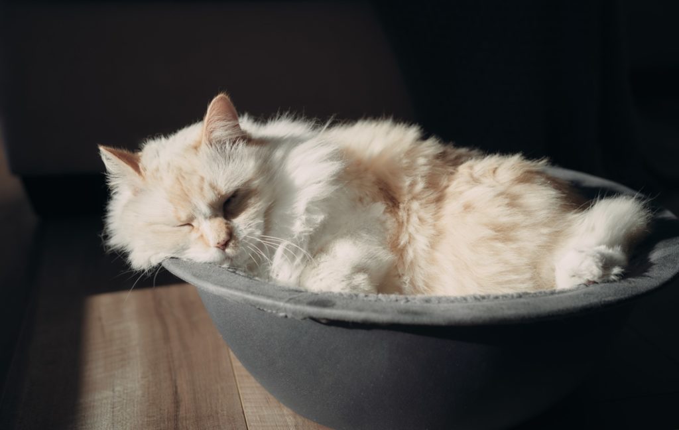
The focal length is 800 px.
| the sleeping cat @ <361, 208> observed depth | 59.9 centimeters. |
